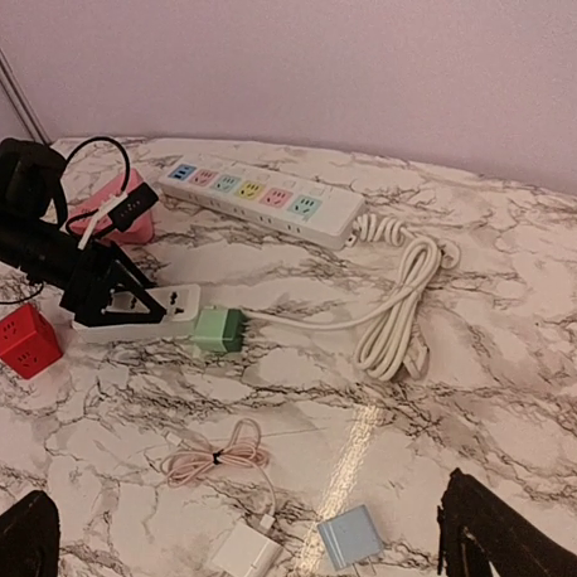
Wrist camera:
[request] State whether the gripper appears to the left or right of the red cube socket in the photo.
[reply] Right
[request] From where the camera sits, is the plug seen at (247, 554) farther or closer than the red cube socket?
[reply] Closer
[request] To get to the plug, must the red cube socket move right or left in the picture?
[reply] Right
